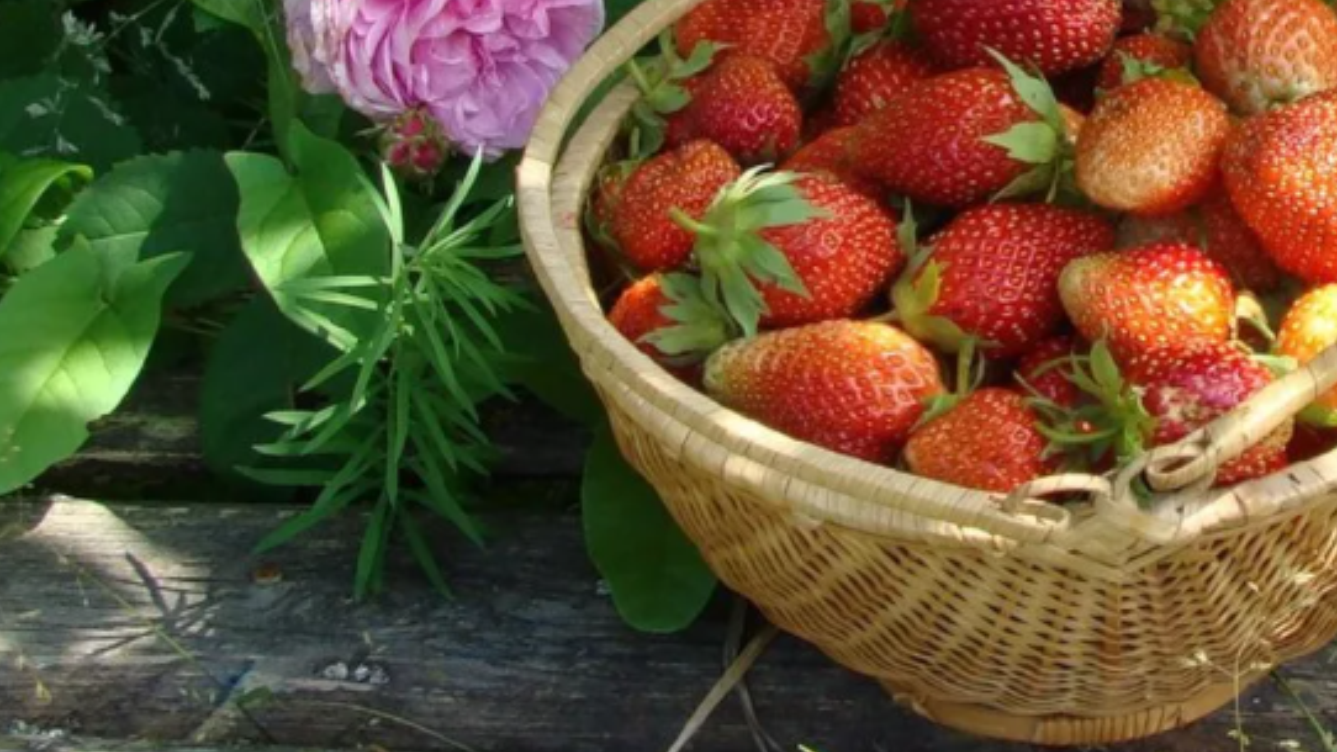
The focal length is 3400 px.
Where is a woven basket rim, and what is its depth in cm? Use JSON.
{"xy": [960, 506], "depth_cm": 54.3}
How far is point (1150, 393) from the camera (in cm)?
57.6
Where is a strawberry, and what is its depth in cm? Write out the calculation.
Location: (830, 383)
Edges: (704, 373), (938, 393)
Span in pixels = sqrt((938 - 704)^2 + (393 - 373)^2) = 235 px
Physical span: about 4.1 cm
Depth = focal length * physical span / span in pixels = 3400 * 4.1 / 235 = 59.3 cm
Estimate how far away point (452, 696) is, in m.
0.642
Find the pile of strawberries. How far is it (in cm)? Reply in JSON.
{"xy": [1042, 198], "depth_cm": 63.0}
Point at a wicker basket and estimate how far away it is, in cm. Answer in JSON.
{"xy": [1103, 551], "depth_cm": 54.5}
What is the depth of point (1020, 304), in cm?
60.6
